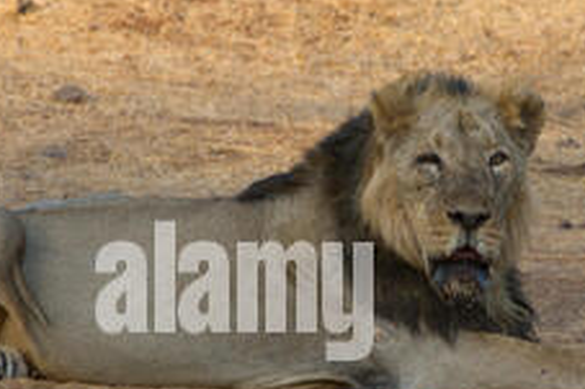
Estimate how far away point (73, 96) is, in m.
16.516
